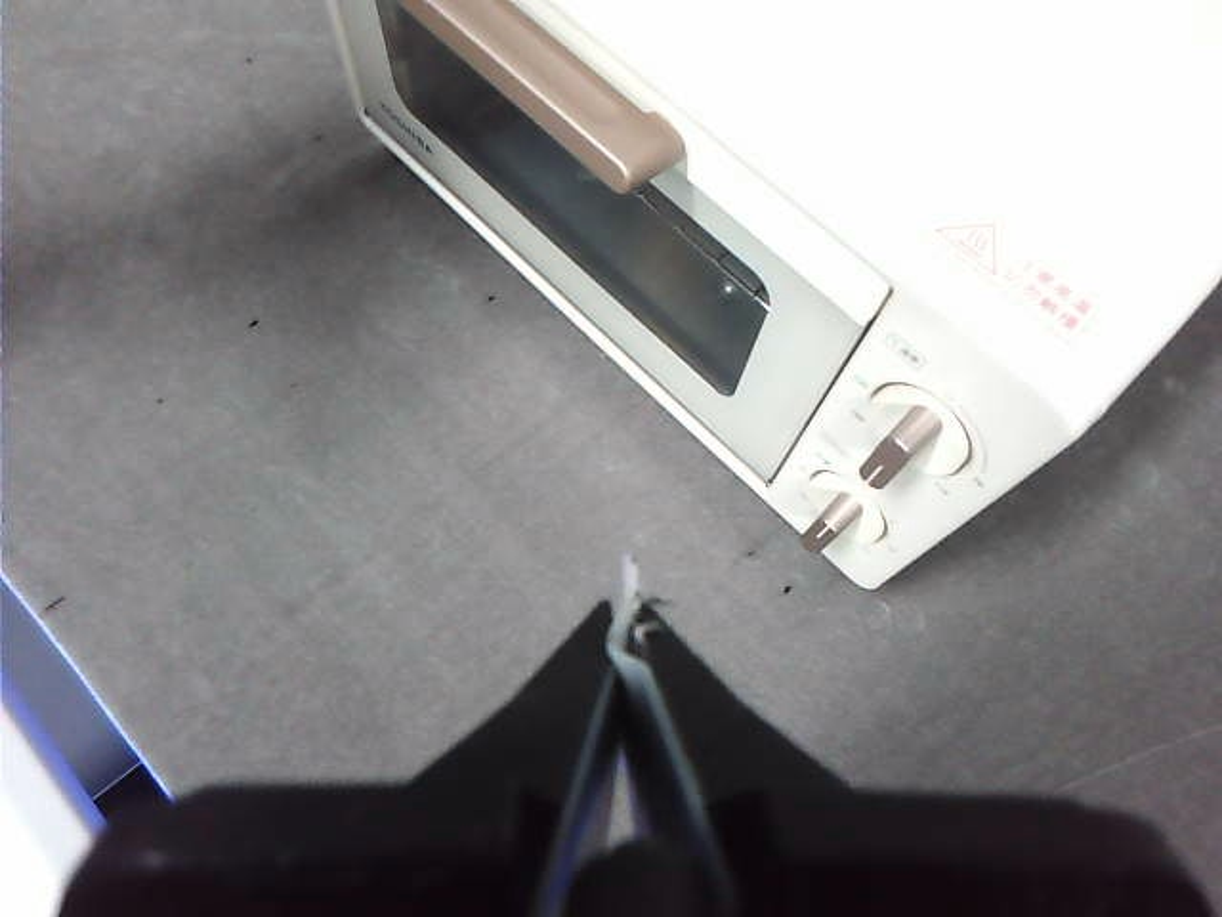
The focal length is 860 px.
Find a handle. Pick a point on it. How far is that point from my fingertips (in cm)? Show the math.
Where the fingertips would meet: pixel (625, 621), depth ≈ 13.4 cm
Handle: pixel (625, 144), depth ≈ 26.4 cm
Ahead = object depth - fingertip depth = 26.4 - 13.4 = 13.0 cm
Right of the fingertips ≈ 0.0 cm
Down from the fingertips ≈ -12.1 cm
Distance = √(ahead² + right² + down²) = √(13.0² + 0.0² + (-12.1)²) = 17.8 cm
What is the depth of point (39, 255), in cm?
44.5
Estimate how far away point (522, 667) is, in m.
0.387
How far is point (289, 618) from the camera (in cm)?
38.6
